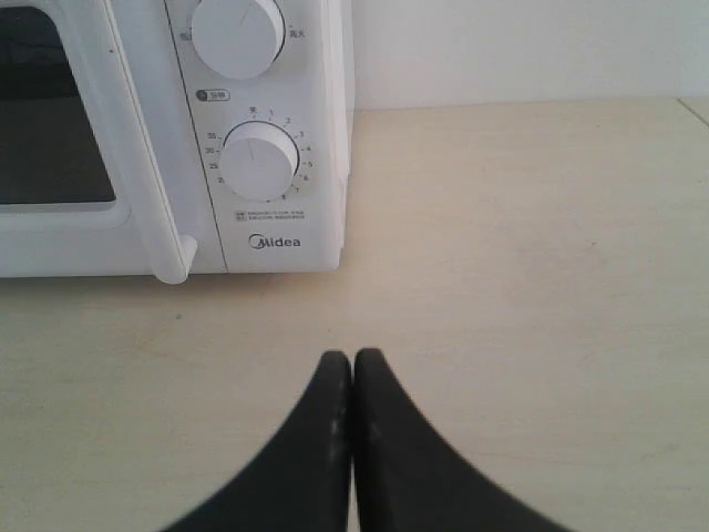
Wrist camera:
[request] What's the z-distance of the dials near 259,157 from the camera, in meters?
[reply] 0.319
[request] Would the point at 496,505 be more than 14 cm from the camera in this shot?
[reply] No
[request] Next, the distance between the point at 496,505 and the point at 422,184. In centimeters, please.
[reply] 46.7
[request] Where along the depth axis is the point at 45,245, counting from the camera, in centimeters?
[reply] 38.4
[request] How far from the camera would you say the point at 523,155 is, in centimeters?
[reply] 55.6
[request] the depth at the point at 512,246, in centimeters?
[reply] 43.2
